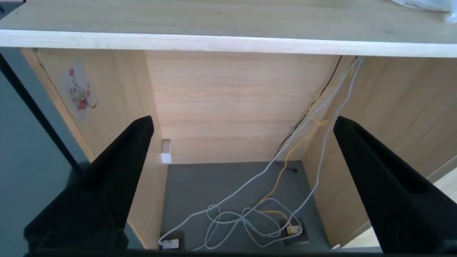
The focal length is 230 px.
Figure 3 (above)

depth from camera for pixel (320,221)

1.190 m.

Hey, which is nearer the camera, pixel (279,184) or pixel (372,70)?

Pixel (372,70).

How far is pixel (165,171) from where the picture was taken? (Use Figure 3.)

1.226 m.

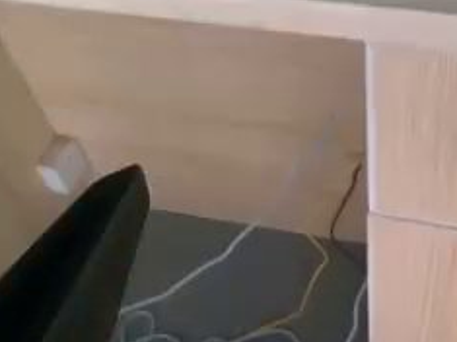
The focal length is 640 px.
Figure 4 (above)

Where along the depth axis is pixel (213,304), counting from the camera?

1.369 m.

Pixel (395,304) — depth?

0.427 m.

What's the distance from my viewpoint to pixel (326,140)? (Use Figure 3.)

1.134 m.

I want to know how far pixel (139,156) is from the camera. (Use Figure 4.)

1.388 m.

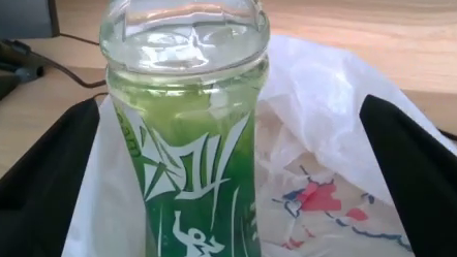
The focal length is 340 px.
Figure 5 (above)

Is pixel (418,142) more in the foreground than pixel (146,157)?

Yes.

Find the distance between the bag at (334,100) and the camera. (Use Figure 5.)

0.304 m.

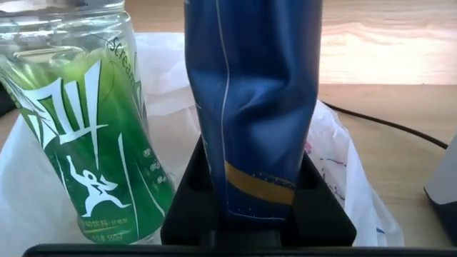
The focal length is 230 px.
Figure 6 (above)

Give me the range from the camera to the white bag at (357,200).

0.168 m.

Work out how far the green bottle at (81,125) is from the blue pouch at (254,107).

0.109 m.

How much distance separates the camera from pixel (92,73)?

0.113 m.

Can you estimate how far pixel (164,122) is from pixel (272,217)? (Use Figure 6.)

0.237 m.

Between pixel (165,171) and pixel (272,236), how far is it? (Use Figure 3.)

0.599 m.

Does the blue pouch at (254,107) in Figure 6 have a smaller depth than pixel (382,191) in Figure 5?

Yes.

